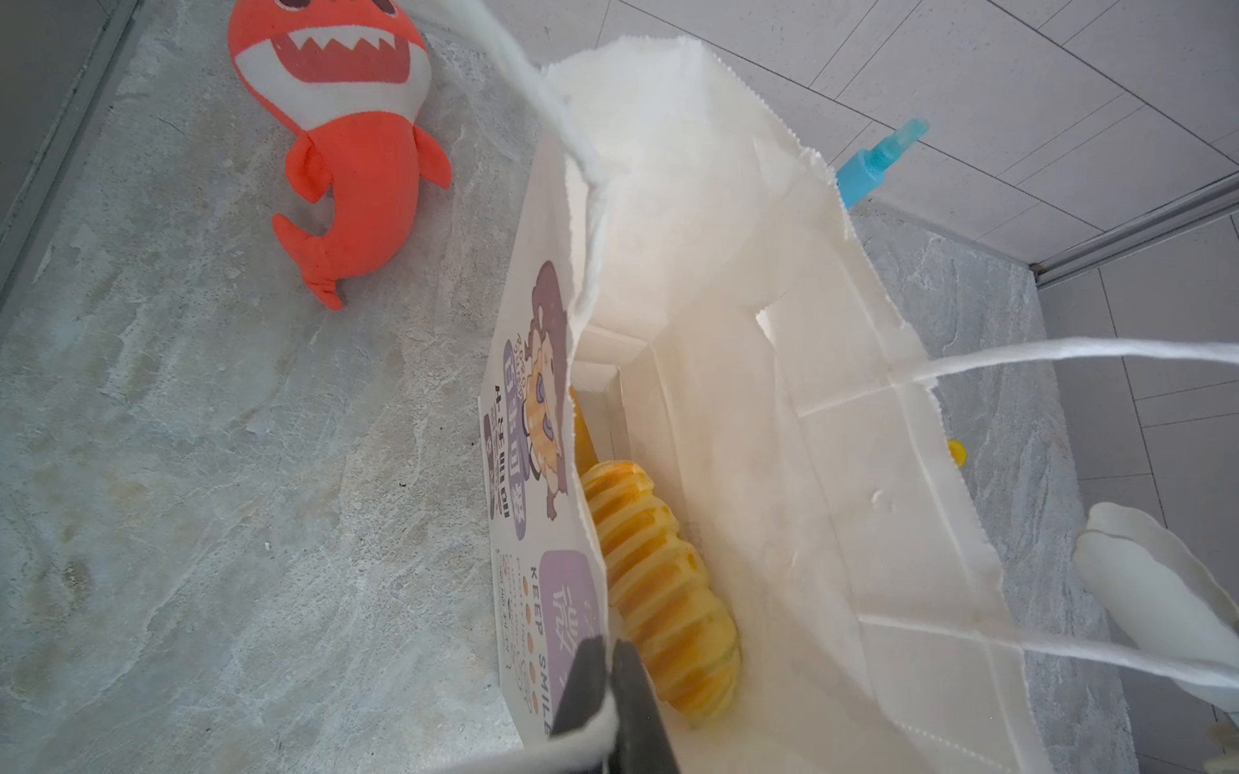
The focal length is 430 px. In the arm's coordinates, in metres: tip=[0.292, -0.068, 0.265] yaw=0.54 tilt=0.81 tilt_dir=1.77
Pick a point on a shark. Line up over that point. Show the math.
Shark: pixel (349, 168)
Spot straight below the gripper: (480, 580)
Gap right in the image ≈ -0.115 m
Gap up in the image ≈ 0.260 m
Image right, in the arm's axes = (cos(yaw), sin(yaw)) = (cos(0.54), sin(0.54)) = (0.858, 0.514)
Image up, in the arm's axes = (-sin(yaw), cos(yaw)) = (-0.514, 0.858)
Move = gap right × image right + gap up × image up = -0.115 × (0.858, 0.514) + 0.260 × (-0.514, 0.858) = (-0.232, 0.164) m
Goal = tip + move = (0.292, -0.068) + (-0.232, 0.164) = (0.060, 0.096) m
Length of the move = √((-0.232)² + 0.164²) = 0.284 m
Lined up to begin with (within 0.02 m)? 0.284 ≥ 0.02, so no
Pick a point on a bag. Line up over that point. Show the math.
Bag: pixel (839, 402)
Spot straight below the gripper: (480, 580)
Gap right in the image ≈ 0.114 m
Gap up in the image ≈ 0.074 m
Image right, in the arm's axes = (cos(yaw), sin(yaw)) = (cos(0.54), sin(0.54)) = (0.858, 0.514)
Image up, in the arm's axes = (-sin(yaw), cos(yaw)) = (-0.514, 0.858)
Move = gap right × image right + gap up × image up = 0.114 × (0.858, 0.514) + 0.074 × (-0.514, 0.858) = (0.060, 0.122) m
Goal = tip + move = (0.292, -0.068) + (0.060, 0.122) = (0.352, 0.054) m
Length of the move = √(0.060² + 0.122²) = 0.136 m
Lined up to begin with (within 0.02 m)? 0.136 ≥ 0.02, so no
